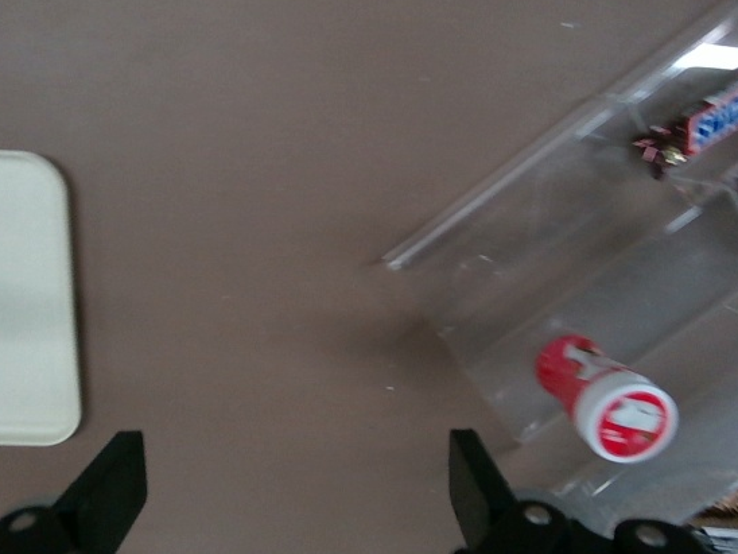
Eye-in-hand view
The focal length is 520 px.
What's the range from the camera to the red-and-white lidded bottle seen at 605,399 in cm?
about 30.7 cm

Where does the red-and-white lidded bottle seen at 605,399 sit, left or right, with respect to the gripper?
right

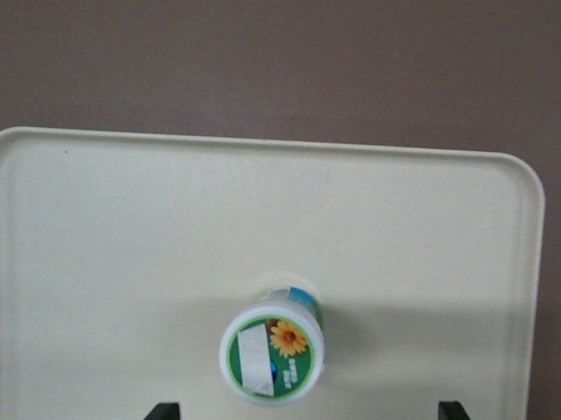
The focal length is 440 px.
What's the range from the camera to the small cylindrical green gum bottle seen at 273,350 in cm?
about 22.5 cm

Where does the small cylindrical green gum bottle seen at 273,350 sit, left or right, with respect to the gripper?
left

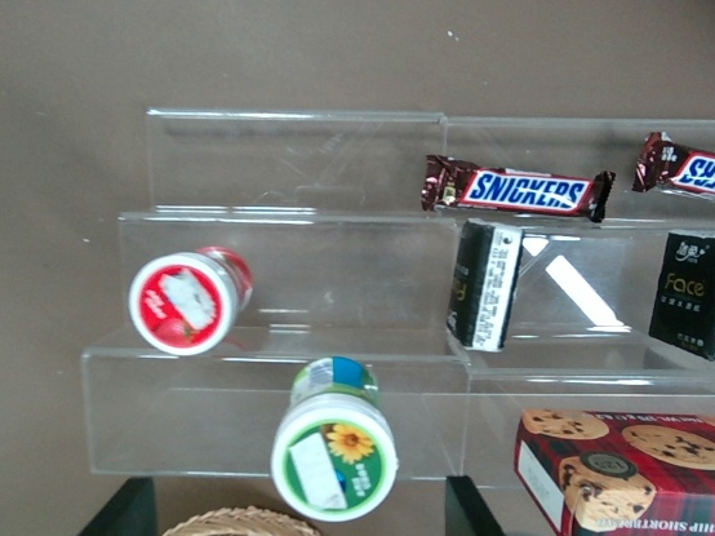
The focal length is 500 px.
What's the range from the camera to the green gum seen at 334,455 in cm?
about 21.3 cm

